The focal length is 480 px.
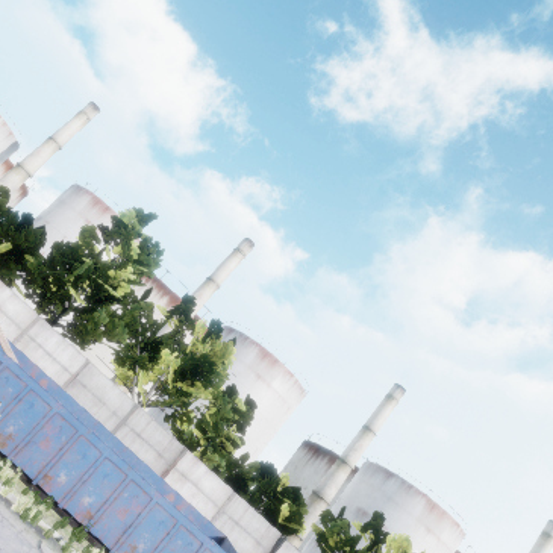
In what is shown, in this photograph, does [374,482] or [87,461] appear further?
[374,482]

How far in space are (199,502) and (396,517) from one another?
4192cm

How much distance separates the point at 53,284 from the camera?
21880 mm

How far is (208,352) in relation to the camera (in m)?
24.4

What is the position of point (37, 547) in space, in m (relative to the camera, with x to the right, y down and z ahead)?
(-5.36, 6.09, 9.86)

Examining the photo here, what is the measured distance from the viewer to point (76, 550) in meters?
10.8

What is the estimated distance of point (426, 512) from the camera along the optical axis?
5552cm

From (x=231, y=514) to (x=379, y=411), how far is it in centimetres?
4036

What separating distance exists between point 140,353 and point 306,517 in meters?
36.6

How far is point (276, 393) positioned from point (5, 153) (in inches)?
1704

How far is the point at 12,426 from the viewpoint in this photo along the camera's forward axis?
41.9ft

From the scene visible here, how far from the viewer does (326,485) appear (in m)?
54.2

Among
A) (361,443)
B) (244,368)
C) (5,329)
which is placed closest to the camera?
(5,329)

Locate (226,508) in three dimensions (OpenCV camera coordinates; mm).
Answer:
(-2297, 10255, 20776)

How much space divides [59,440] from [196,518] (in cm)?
721

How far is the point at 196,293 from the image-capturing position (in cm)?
5237

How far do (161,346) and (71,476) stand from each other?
585 inches

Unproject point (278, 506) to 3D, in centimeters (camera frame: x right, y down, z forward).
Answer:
(-7, 1201, 2490)

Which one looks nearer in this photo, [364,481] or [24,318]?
[24,318]

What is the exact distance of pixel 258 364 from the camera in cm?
5306

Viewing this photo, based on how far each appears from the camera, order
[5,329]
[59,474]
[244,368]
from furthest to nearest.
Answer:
[244,368] → [5,329] → [59,474]

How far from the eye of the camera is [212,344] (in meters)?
25.7

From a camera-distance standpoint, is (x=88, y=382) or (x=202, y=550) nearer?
(x=202, y=550)
